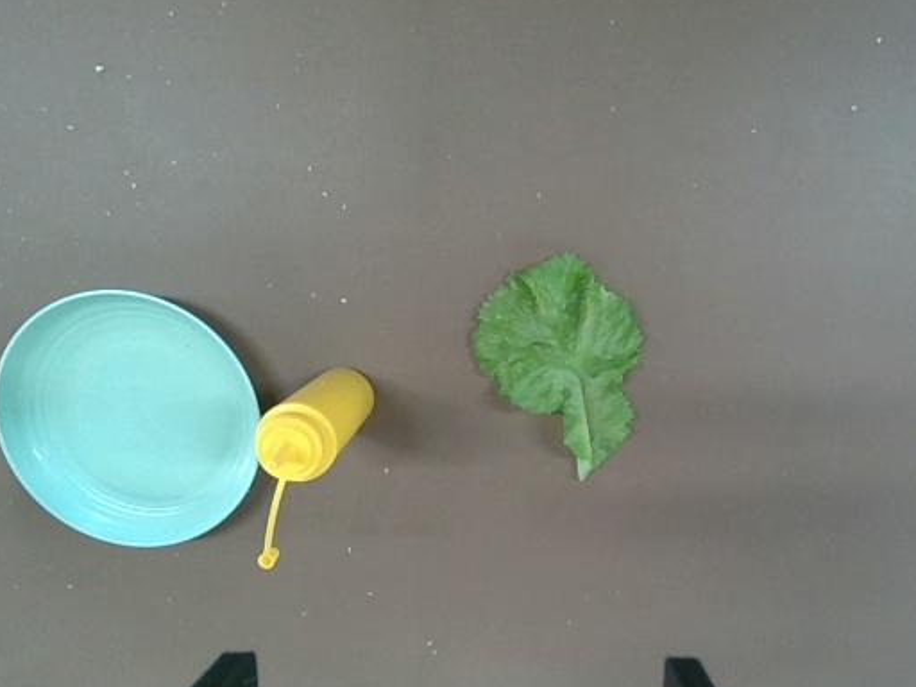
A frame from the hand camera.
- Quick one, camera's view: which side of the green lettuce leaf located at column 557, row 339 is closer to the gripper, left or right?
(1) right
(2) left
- (2)
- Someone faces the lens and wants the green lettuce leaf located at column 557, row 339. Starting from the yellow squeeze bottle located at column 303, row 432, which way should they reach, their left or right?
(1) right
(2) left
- (2)
